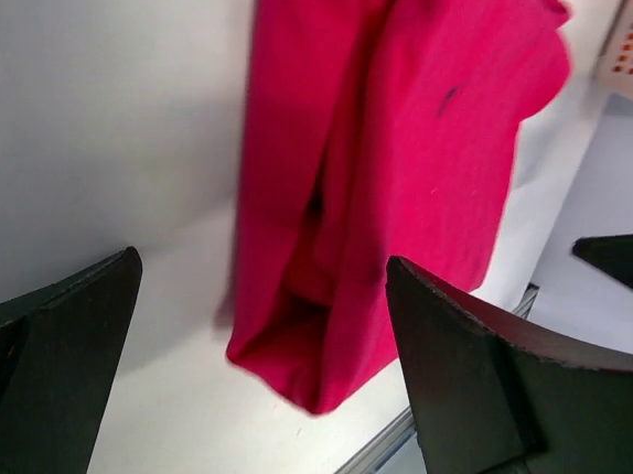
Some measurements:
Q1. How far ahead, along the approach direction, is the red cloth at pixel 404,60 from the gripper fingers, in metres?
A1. 0.052 metres.

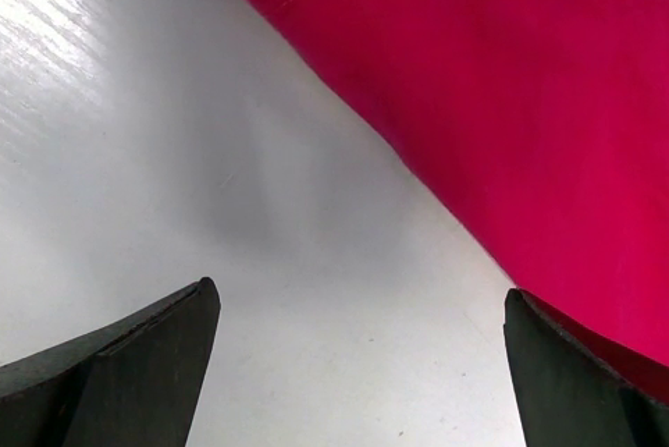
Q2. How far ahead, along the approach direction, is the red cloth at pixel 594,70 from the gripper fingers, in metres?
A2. 0.098 metres.

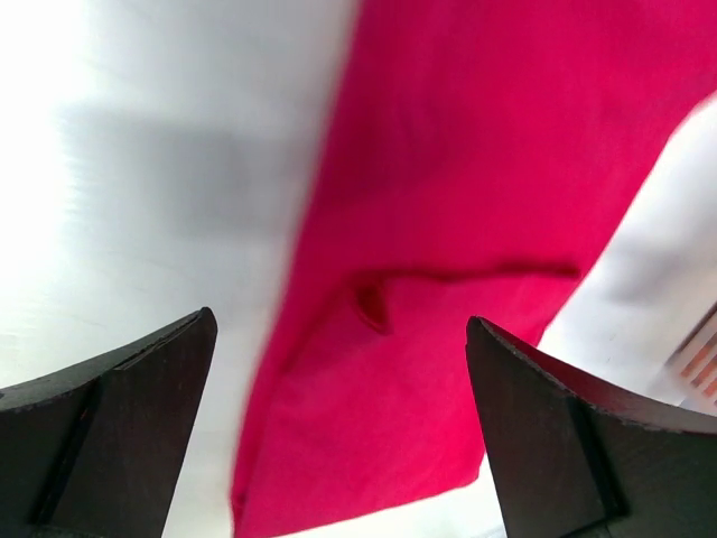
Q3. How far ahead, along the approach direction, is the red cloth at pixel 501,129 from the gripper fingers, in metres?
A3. 0.108 metres.

